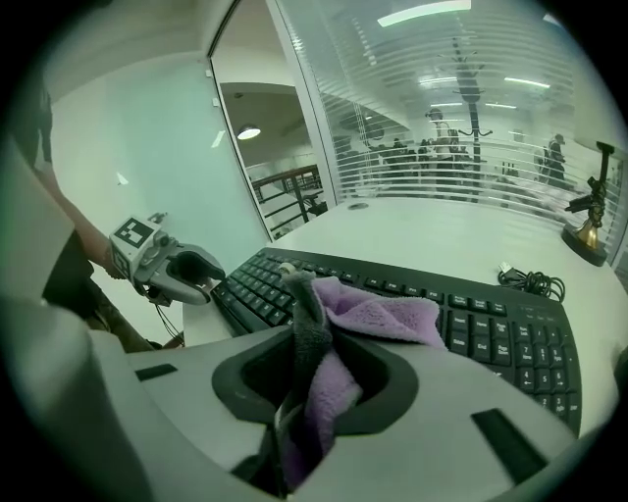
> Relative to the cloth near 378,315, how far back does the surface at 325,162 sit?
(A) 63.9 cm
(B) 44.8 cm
(B) 44.8 cm
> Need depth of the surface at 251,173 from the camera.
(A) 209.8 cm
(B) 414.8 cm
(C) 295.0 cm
(C) 295.0 cm
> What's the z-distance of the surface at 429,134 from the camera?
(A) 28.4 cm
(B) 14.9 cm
(A) 28.4 cm
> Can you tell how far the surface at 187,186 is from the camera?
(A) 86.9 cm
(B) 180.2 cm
(A) 86.9 cm
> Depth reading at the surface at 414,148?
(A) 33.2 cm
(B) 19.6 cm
(A) 33.2 cm
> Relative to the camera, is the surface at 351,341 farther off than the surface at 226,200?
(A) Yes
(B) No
(B) No
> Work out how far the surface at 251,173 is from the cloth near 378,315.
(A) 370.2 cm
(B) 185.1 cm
(A) 370.2 cm
